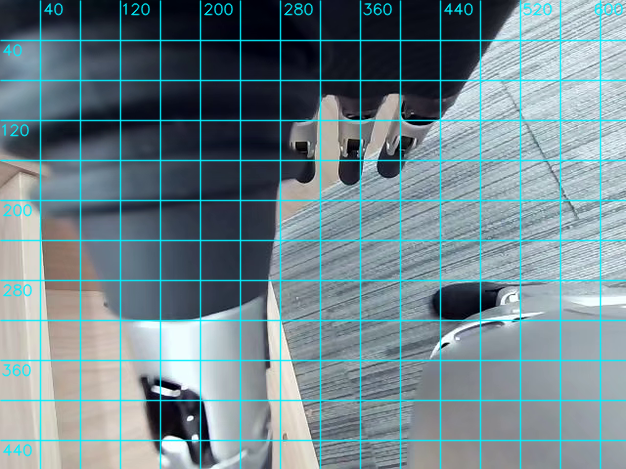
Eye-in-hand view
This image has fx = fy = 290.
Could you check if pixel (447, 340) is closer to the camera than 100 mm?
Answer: no
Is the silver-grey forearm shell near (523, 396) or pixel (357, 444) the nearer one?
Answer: Should be the silver-grey forearm shell near (523, 396).
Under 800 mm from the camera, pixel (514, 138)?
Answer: yes
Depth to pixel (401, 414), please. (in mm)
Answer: Looks like 555 mm.
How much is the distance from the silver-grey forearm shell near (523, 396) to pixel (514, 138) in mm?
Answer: Roughly 577 mm in a straight line.
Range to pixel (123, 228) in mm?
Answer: Close to 52 mm.
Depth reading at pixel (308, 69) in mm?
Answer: Close to 61 mm.
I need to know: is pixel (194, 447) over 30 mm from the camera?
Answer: yes
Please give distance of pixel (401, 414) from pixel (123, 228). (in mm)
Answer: 634 mm or so.
